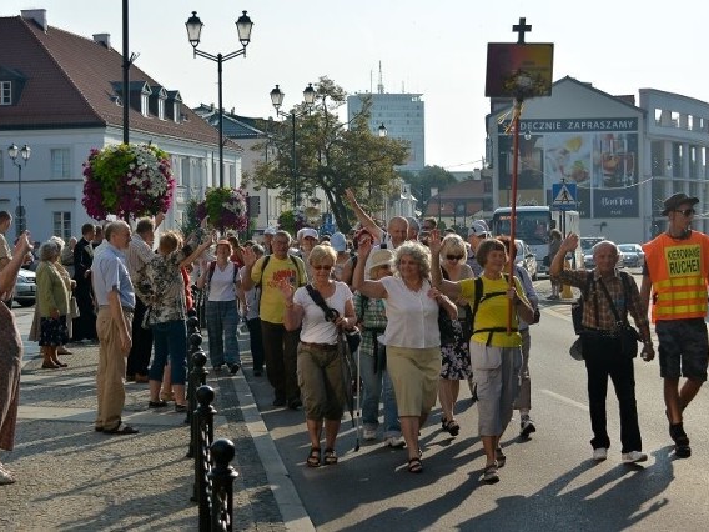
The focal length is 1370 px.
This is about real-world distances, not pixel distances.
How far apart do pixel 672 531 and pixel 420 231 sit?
8810mm

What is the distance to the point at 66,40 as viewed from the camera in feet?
245

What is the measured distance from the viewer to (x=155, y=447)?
1138 centimetres

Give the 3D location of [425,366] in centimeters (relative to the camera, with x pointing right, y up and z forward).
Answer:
(54, -77, 1047)

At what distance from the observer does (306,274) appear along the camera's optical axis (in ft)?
53.5

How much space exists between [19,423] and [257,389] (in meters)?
4.12

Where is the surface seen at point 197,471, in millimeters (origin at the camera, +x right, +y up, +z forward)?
(-934, -1224, 8179)

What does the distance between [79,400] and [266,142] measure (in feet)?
165

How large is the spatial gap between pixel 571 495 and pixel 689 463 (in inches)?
59.9

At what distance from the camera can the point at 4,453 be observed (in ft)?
36.1

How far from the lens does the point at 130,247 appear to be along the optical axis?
45.8 feet

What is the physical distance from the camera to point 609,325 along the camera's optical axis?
35.3ft

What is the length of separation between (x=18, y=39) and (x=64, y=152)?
288 inches

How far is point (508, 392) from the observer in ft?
33.7

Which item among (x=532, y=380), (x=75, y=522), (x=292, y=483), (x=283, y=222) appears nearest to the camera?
(x=75, y=522)

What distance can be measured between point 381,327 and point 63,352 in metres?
10.0

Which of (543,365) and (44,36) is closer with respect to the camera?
(543,365)

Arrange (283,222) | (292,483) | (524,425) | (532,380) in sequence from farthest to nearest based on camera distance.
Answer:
1. (283,222)
2. (532,380)
3. (524,425)
4. (292,483)

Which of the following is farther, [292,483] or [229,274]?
[229,274]

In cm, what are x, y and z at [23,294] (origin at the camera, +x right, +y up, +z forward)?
(-879, -75, 3635)

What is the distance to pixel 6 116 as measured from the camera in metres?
68.5

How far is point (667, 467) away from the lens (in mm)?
10337

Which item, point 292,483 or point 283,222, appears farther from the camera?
point 283,222
